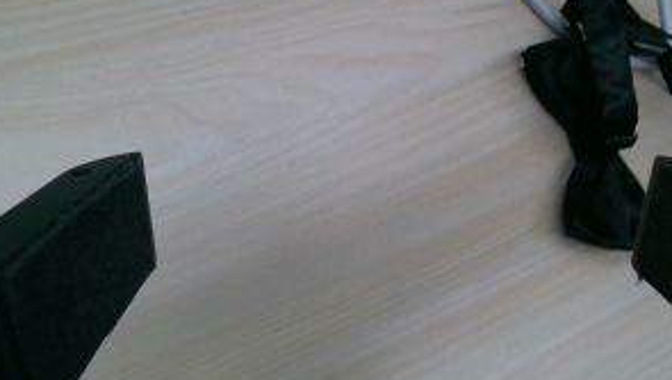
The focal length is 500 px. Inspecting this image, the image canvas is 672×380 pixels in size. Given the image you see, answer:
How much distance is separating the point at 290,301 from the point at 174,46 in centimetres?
11.5

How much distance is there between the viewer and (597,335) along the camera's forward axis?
19.4 cm

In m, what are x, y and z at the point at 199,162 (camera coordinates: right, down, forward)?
(-0.052, -0.011, 0.192)

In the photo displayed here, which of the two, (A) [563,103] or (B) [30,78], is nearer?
(B) [30,78]

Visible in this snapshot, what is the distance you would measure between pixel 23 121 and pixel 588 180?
223 millimetres

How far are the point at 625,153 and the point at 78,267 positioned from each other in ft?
0.758

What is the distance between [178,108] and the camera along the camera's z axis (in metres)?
0.198

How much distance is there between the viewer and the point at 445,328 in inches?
7.32

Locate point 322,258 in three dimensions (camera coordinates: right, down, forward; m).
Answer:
(-0.005, 0.025, 0.188)

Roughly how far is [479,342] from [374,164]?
0.080 metres

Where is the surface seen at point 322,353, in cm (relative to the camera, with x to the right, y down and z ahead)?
(-0.5, 5.8, 17.7)

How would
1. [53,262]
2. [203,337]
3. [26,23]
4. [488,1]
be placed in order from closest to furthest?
[53,262]
[203,337]
[26,23]
[488,1]

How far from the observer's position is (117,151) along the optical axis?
0.189 m

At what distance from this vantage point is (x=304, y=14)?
0.729 ft

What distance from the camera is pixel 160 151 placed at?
191 mm

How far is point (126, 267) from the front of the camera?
0.087 m

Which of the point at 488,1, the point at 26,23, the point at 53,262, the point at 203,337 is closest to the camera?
the point at 53,262

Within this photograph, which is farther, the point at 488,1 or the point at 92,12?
the point at 488,1

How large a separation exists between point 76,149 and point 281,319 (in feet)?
0.323

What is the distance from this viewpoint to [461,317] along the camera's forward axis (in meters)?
0.188

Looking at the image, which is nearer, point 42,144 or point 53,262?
point 53,262

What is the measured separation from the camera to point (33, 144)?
185 mm

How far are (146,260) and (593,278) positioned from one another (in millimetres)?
180
